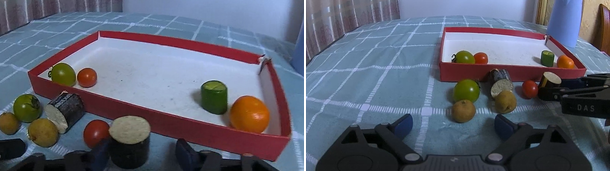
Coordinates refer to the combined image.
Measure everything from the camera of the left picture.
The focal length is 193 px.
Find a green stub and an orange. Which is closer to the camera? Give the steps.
Green stub: pixel (214, 97), depth ≈ 20.1 cm
Orange: pixel (249, 114), depth ≈ 16.7 cm
Depths: 16.7 < 20.1
Closer: orange
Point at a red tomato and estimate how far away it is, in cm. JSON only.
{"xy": [86, 77], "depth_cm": 24.3}
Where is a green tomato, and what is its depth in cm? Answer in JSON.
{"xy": [63, 74], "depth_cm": 23.2}
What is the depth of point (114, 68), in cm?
29.9
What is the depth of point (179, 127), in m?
0.169
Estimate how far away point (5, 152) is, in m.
0.133
